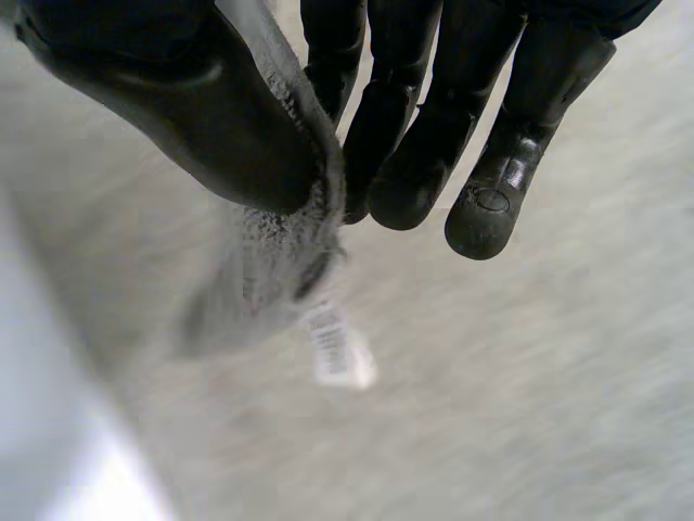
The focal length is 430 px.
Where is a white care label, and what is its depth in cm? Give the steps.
Pixel: (343, 363)
Endpoints: (314, 348), (363, 339)
Span in the image = sqrt((363 - 314)^2 + (348 - 339)^2) = 50 px
True span: about 6.8 cm
Depth = focal length * true span / span in the image = 430 * 6.8 / 50 = 58.5 cm
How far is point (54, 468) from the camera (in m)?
0.462
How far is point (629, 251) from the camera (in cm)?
58.6
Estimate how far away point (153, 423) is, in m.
0.585
